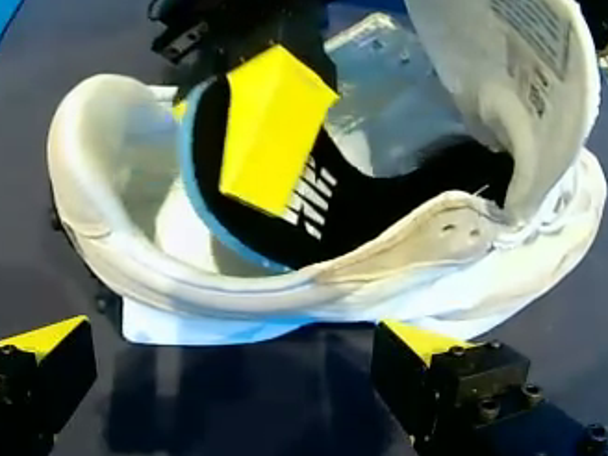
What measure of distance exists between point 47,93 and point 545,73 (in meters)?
0.299

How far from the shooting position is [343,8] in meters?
0.305

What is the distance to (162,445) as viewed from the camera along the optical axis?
0.523 ft

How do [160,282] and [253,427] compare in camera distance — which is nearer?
[160,282]

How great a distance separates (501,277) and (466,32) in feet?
0.341

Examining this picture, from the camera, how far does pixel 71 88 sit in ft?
0.774

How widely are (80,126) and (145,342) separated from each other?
11.6cm

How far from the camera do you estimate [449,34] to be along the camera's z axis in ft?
0.357

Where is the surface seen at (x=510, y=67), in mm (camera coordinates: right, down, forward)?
(66, -45, 101)

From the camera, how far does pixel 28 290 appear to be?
0.177 m

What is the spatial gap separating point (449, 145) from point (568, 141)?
8.6 cm

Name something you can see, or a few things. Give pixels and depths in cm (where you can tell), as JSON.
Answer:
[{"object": "dark insole", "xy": [342, 208]}, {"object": "shoe", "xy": [202, 260]}, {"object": "tongue", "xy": [499, 39], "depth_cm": 9.6}]

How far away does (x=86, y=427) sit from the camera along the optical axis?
0.155 m

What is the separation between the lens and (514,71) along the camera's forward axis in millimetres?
101

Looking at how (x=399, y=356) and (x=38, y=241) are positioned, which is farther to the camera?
(x=38, y=241)

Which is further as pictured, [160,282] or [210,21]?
[210,21]

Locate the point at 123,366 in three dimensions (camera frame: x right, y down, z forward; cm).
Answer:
(-8.6, 7.2, 17.2)

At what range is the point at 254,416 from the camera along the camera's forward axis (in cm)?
17.3
